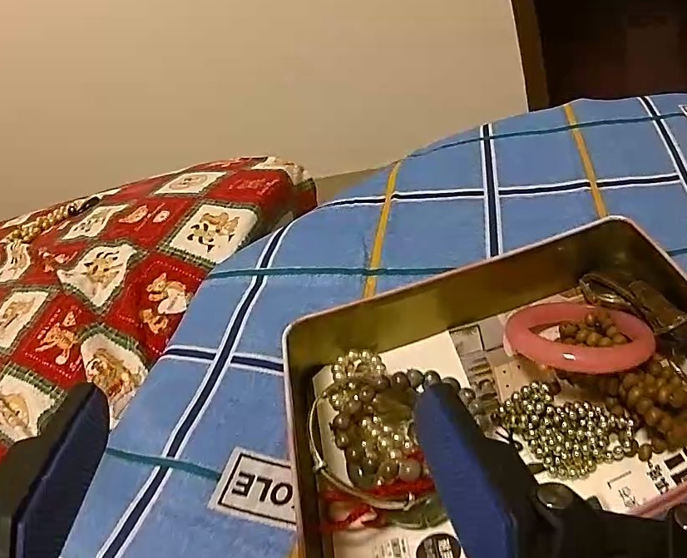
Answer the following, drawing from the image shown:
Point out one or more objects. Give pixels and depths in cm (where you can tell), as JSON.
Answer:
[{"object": "bead string", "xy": [56, 219]}, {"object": "gold bead chain", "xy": [563, 427]}, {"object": "pink bangle", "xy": [580, 340]}, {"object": "open metal tin", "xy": [455, 288], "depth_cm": 26.2}, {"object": "dark watch", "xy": [638, 303], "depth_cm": 23.0}]

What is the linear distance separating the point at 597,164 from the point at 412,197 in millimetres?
149

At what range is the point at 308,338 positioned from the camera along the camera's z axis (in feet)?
0.864

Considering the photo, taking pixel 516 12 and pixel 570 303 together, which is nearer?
pixel 570 303

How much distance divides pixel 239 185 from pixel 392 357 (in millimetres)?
328

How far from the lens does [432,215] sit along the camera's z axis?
358 millimetres

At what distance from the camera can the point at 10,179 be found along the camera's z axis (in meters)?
1.575

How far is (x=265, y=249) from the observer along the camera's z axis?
37.0 centimetres

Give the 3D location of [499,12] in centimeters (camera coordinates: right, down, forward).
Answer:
(42.8, -67.1, 115.4)

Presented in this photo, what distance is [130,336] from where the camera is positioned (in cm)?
35.6

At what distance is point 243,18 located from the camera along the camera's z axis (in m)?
1.205

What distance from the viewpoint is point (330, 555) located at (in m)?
0.196

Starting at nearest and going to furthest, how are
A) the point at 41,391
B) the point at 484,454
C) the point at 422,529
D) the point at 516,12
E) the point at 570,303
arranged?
1. the point at 484,454
2. the point at 422,529
3. the point at 570,303
4. the point at 41,391
5. the point at 516,12

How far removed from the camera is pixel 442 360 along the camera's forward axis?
27.0 centimetres

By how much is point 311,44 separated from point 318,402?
120.3cm

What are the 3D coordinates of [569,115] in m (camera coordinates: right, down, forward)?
(0.203, -0.139, 0.404)

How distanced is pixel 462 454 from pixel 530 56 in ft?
4.558

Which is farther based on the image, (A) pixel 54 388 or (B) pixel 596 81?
(B) pixel 596 81
